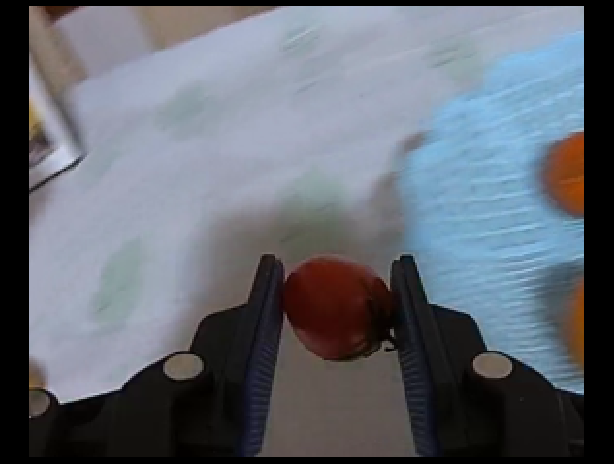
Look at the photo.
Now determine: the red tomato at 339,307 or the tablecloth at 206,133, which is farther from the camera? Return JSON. {"estimate": "tablecloth"}
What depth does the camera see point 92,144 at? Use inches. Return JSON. {"estimate_in": 17.0}
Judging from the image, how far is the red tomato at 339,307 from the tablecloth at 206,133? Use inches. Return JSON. {"estimate_in": 11.3}
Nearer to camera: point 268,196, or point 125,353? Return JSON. {"estimate": "point 125,353"}
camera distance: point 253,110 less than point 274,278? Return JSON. {"estimate": false}
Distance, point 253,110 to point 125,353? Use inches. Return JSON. {"estimate_in": 8.0}
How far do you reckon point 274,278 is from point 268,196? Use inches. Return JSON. {"estimate_in": 7.5}
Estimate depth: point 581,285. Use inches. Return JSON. {"estimate_in": 6.3}
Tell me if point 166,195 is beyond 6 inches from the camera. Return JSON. {"estimate": true}
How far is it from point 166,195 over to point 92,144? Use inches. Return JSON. {"estimate_in": 5.8}
